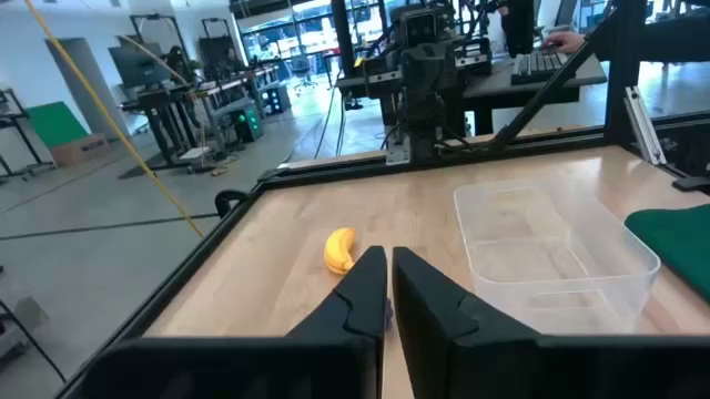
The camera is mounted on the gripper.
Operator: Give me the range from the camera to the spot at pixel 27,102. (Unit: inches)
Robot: 204.6 inches
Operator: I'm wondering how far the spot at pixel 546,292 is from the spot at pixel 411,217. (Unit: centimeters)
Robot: 28.6 centimeters
